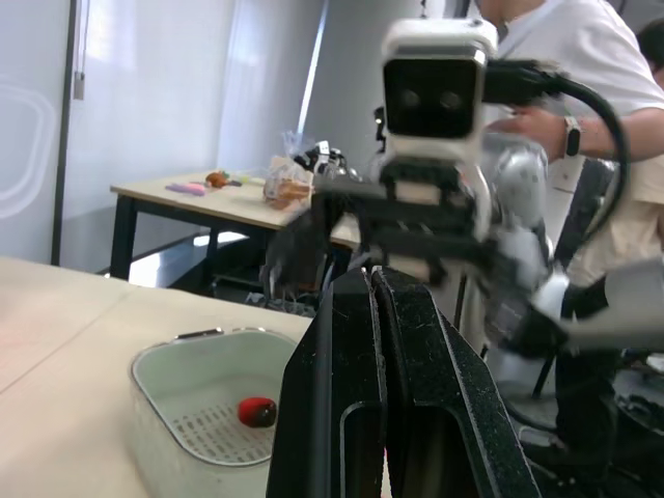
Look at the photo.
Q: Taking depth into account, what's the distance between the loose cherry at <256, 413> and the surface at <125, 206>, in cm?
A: Roughly 98.6 centimetres.
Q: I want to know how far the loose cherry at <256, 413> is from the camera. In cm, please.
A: It's roughly 35.9 centimetres from the lens.
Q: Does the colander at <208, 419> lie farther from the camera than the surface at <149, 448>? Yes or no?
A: Yes
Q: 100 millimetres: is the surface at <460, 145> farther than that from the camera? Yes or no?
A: Yes
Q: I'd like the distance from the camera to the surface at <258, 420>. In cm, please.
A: That's 35.6 centimetres.
